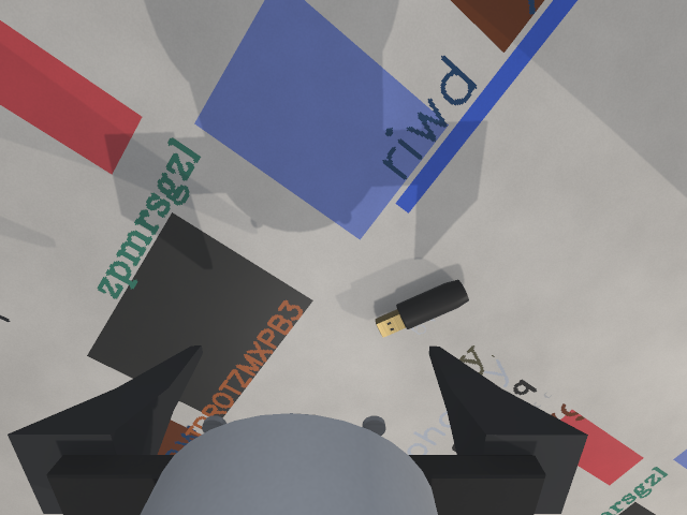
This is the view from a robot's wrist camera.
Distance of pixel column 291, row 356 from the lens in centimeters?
Approx. 17.7cm
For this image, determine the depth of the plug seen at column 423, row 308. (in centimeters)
Approx. 15.9cm
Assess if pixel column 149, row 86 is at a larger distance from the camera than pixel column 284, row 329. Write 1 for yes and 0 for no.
0
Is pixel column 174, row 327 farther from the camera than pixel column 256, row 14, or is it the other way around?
Pixel column 174, row 327
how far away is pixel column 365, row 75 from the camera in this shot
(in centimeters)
Approx. 13.7cm
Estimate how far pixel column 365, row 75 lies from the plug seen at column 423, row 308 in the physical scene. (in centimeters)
Approx. 10.1cm
